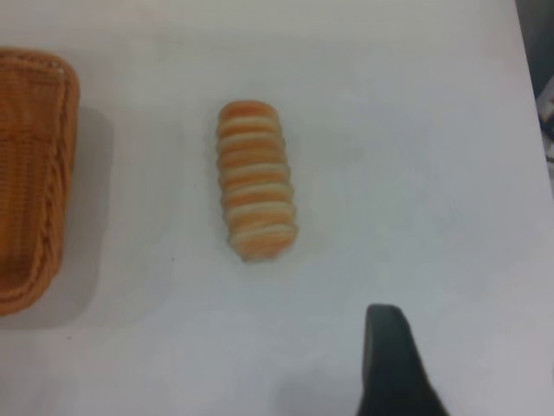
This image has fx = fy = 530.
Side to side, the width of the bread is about 6.1 centimetres.
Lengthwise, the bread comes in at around 14.1 centimetres.
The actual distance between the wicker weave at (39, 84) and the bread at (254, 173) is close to 19.0 centimetres.
